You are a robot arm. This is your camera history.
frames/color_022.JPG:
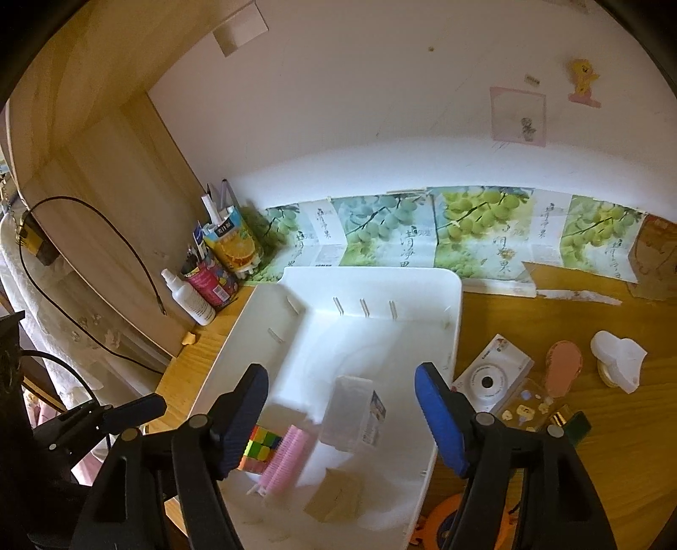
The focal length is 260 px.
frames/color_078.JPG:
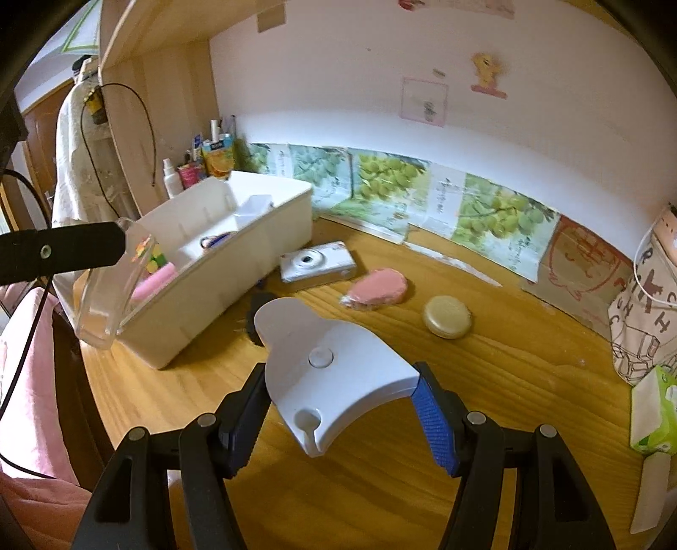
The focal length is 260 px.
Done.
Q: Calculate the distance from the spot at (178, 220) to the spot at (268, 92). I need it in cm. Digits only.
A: 31.5
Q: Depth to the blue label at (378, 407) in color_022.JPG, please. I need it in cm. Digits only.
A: 21.9
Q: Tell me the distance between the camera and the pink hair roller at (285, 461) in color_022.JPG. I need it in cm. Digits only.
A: 23.3
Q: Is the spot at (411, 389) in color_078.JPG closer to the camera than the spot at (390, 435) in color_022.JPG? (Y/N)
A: Y.
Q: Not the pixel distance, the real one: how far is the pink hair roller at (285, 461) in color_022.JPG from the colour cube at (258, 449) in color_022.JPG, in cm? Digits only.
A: 3.2
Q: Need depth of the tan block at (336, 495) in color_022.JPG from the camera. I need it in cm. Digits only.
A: 19.5
